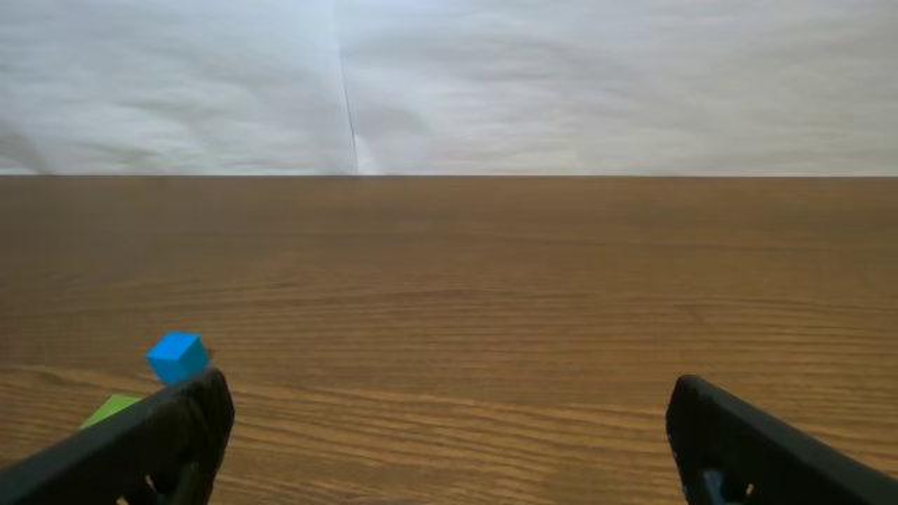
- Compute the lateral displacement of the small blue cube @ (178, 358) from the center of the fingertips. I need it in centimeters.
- 19.8 centimeters to the left, more or less.
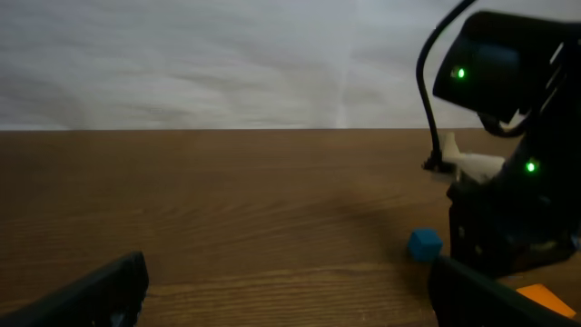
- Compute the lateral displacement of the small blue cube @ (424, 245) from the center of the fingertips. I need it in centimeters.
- 14.6 centimeters to the right, more or less.
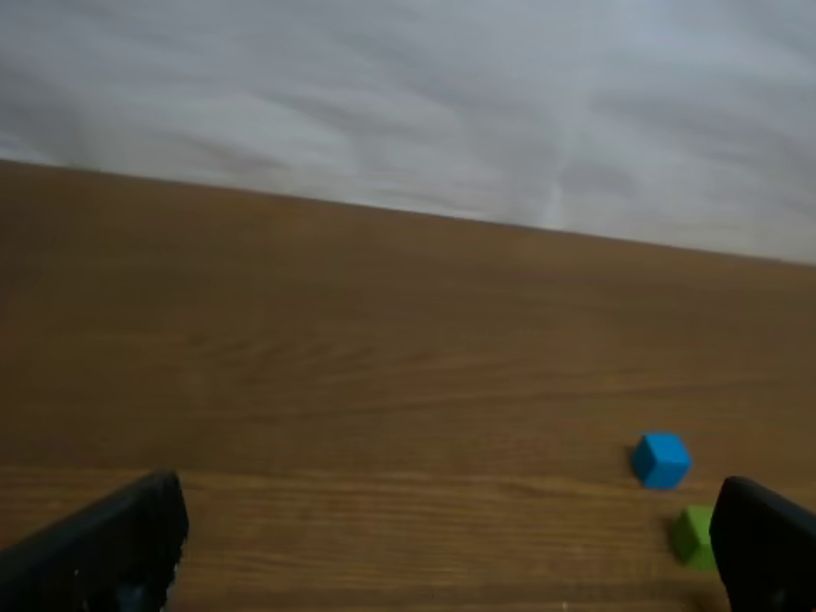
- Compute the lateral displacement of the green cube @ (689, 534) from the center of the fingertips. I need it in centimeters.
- 13.9 centimeters to the right, more or less.
